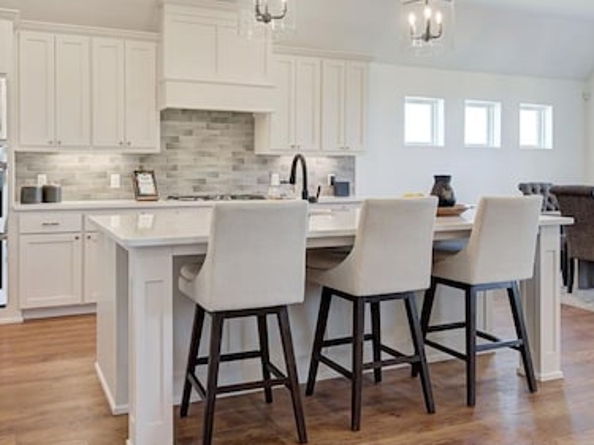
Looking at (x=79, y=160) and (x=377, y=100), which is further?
(x=377, y=100)

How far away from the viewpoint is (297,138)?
18.9 ft

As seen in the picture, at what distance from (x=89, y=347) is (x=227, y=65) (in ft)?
8.97

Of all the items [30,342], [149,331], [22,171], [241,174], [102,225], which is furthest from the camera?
[241,174]

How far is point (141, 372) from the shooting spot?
7.73 feet

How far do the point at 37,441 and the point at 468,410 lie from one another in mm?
2008

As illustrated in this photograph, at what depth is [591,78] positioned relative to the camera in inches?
315

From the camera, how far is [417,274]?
282cm

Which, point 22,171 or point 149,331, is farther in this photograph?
point 22,171

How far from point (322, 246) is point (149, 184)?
2.85 meters

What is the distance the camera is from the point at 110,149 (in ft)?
16.4

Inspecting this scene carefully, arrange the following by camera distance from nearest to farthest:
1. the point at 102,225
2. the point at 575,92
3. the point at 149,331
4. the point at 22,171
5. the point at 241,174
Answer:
the point at 149,331 < the point at 102,225 < the point at 22,171 < the point at 241,174 < the point at 575,92

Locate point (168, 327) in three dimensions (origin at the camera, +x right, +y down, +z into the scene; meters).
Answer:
(-0.53, 0.43, 2.39)

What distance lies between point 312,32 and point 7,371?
4.24 metres

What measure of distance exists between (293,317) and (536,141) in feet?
19.6

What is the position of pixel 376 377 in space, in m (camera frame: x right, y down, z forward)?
(0.44, 0.87, 3.34)

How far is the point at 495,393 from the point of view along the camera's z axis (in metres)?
3.16

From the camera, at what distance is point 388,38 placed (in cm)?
635

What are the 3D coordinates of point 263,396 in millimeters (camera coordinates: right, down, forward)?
(-178, 903, 3075)

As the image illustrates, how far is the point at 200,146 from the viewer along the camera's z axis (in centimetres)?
564

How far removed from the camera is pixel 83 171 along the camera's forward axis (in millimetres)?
5163

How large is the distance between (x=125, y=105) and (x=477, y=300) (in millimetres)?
3296
